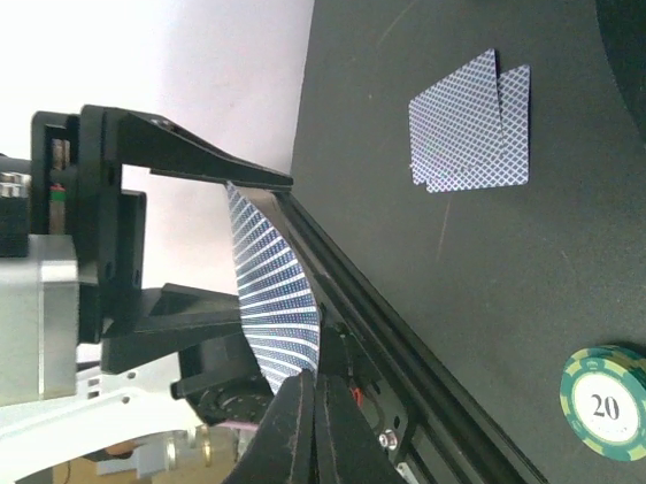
How far apart, point to point, are the green chip seen at x=616, y=404 and the surface at x=594, y=279?
Around 0.053 meters, point to point.
Which of the surface at x=267, y=315 and the green chip seen at x=616, y=404 is at the front, depth-wise?
The surface at x=267, y=315 is in front.
So how far is the surface at x=50, y=10 from the surface at x=267, y=315?
Around 0.501 meters.
how much further is the surface at x=50, y=10 than the surface at x=444, y=136 from the cam
Approximately 0.165 meters.
Seen from the camera, which is farther off, the surface at x=162, y=33 or the surface at x=250, y=359?
My answer is the surface at x=162, y=33.
How far from the surface at x=250, y=359 is the surface at x=107, y=71?
I'd say 0.389 meters.
